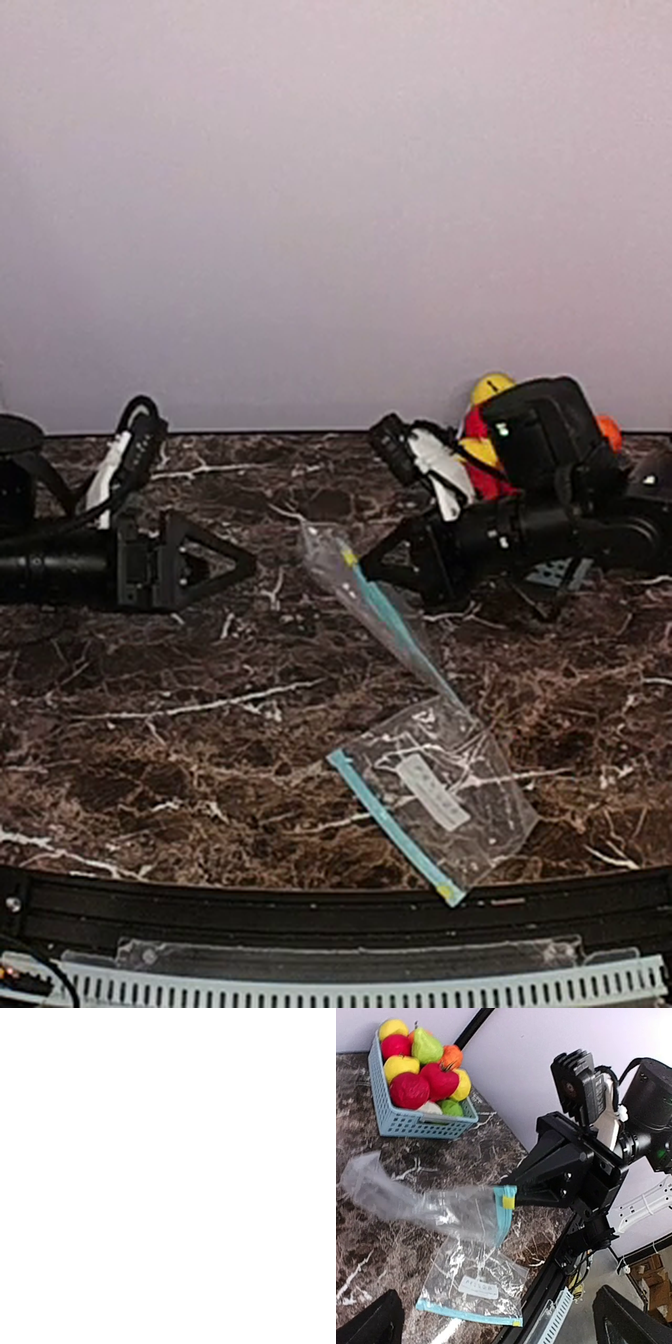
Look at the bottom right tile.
the light-blue slatted basket at (424, 1126) left/right of gripper: Left.
the light-blue slatted basket at (424, 1126) depth from viewpoint: 45.5 cm.
